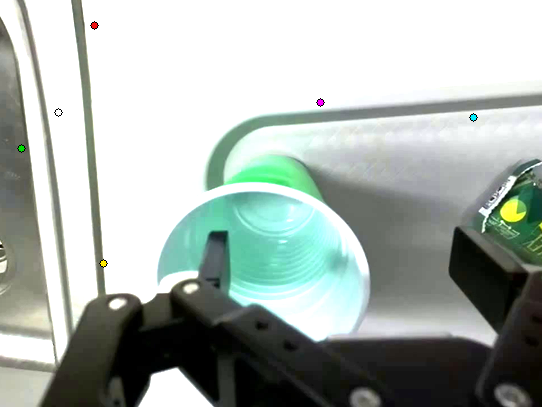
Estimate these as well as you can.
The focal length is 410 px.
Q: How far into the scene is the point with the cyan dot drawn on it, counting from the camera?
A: 26.1 centimeters
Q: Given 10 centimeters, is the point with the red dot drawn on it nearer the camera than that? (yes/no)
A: no
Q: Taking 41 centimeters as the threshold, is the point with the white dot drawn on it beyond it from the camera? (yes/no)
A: no
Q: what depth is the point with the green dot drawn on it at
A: 37.8 centimeters
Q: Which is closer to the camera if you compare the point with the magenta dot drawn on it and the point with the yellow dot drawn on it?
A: the point with the magenta dot drawn on it
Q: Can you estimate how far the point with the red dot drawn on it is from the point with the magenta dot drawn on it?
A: 15.1 centimeters
